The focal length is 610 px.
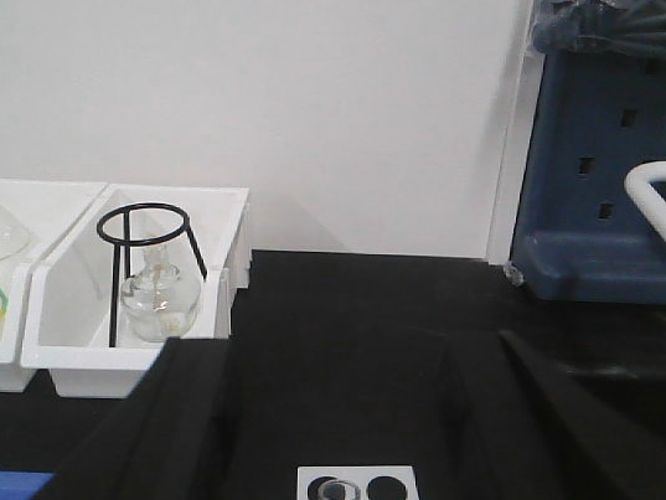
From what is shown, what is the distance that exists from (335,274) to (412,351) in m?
0.160

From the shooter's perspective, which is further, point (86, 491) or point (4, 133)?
point (4, 133)

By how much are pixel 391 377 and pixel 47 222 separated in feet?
1.394

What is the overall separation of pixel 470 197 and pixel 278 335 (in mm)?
292

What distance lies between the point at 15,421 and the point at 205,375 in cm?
51.1

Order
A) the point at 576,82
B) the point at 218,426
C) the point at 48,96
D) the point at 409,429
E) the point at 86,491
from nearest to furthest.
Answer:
the point at 86,491 < the point at 218,426 < the point at 409,429 < the point at 576,82 < the point at 48,96

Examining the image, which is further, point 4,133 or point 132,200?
point 4,133

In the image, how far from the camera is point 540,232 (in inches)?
28.52

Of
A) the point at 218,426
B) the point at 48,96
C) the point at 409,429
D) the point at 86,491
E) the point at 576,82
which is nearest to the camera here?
the point at 86,491

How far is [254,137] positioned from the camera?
71.7cm

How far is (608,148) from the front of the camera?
676 millimetres

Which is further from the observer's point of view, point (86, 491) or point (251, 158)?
point (251, 158)

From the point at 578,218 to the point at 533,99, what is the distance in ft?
0.507

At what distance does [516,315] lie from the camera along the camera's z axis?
0.676 metres

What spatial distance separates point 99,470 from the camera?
0.078m

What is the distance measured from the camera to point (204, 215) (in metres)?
0.684

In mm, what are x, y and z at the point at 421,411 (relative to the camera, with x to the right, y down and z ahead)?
(78, 142, 552)

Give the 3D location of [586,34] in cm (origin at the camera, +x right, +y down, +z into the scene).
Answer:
(23.2, -19.9, 55.4)

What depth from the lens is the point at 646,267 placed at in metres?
0.680

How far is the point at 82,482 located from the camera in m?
0.076

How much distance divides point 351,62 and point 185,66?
0.612ft

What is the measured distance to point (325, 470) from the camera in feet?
1.244

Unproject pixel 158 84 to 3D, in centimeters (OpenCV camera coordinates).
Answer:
(-19.9, -18.8, 69.1)
